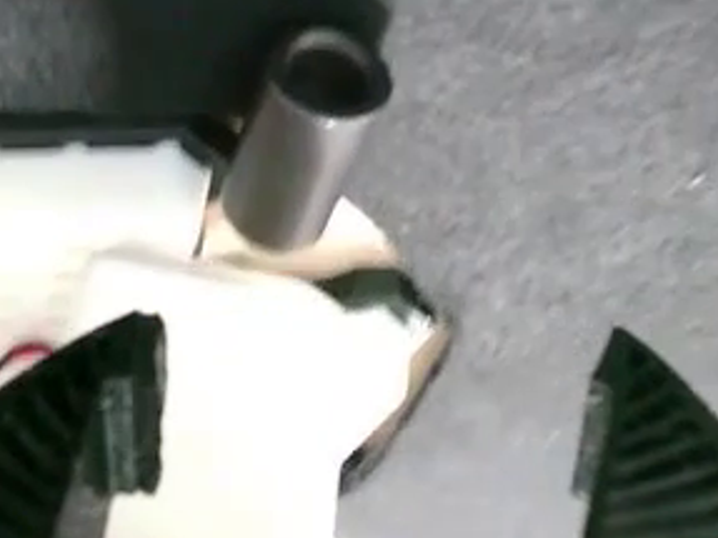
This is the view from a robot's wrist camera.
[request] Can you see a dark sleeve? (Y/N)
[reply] Y.
